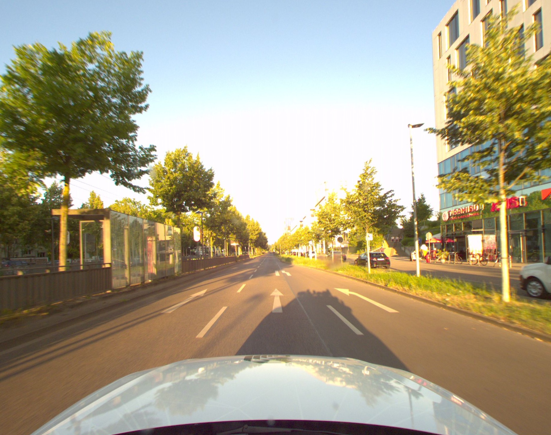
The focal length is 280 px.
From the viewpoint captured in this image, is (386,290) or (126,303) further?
(386,290)

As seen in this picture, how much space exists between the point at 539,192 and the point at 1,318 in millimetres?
28942

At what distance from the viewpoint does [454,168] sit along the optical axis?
31.8 feet

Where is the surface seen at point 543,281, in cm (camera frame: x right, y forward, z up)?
(778, 851, -187)

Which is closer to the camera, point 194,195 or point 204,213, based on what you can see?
point 194,195

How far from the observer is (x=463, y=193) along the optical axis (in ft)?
28.7

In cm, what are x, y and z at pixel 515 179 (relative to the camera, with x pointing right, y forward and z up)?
(688, 866, 102)

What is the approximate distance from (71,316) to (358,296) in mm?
8458

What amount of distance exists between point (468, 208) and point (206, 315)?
29.2 m

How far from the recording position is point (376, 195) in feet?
58.3

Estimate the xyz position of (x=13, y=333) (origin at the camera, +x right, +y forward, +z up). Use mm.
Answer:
(-4813, 4822, -2094)

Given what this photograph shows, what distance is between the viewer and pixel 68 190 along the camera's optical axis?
7938mm

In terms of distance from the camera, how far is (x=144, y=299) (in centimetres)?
936

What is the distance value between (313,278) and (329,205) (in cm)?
1254

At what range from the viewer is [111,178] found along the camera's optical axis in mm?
8689

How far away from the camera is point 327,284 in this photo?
544 inches

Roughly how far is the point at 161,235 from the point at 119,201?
6215 centimetres

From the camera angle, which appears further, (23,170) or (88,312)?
(23,170)

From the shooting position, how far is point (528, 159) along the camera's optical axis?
23.9ft

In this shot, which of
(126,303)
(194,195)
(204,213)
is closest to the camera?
(126,303)

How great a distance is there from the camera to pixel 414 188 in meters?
13.5

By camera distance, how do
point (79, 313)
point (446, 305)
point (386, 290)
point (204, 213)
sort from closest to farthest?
point (79, 313) → point (446, 305) → point (386, 290) → point (204, 213)

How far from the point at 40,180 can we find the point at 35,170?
1.44m
